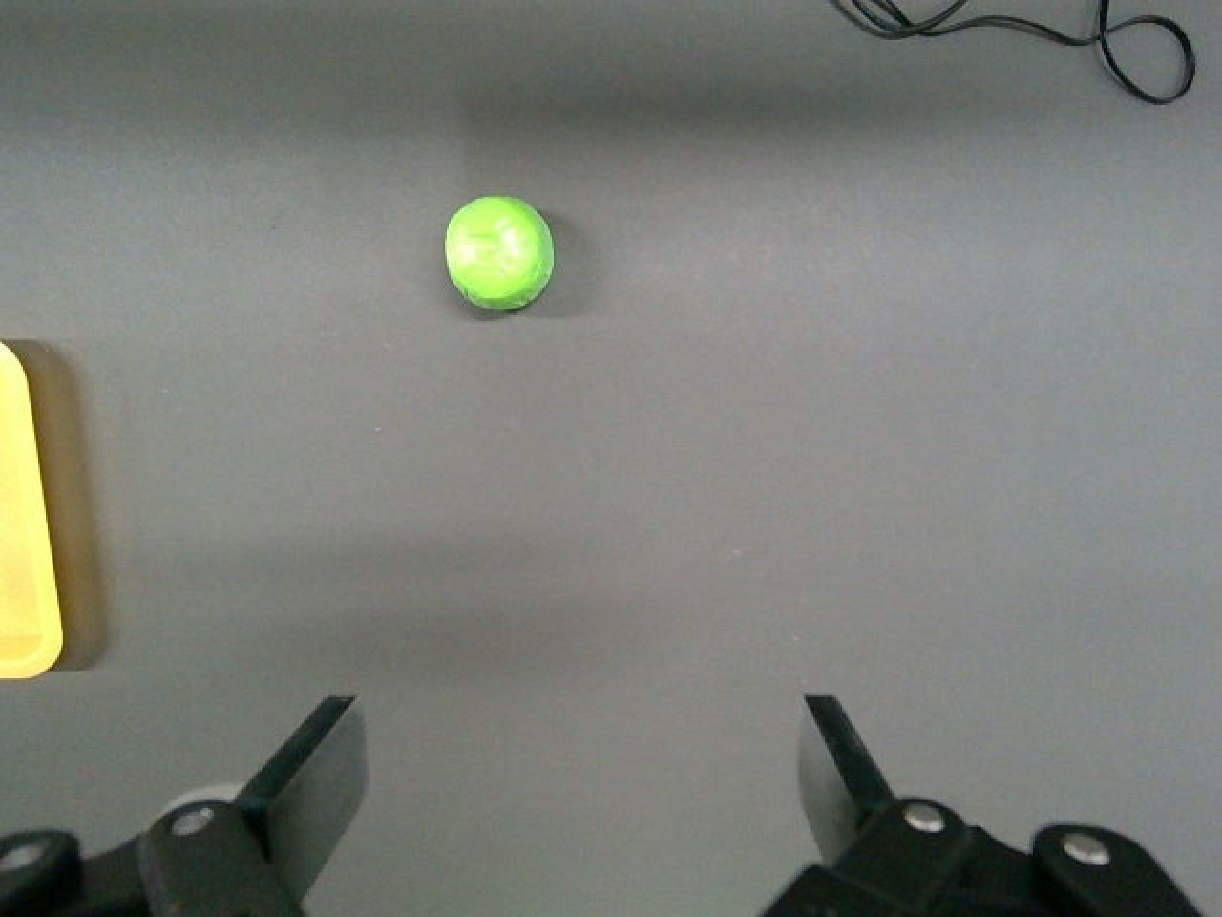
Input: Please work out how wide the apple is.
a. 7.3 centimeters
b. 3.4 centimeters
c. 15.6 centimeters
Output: a
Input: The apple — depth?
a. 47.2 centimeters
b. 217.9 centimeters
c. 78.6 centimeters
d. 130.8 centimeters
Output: a
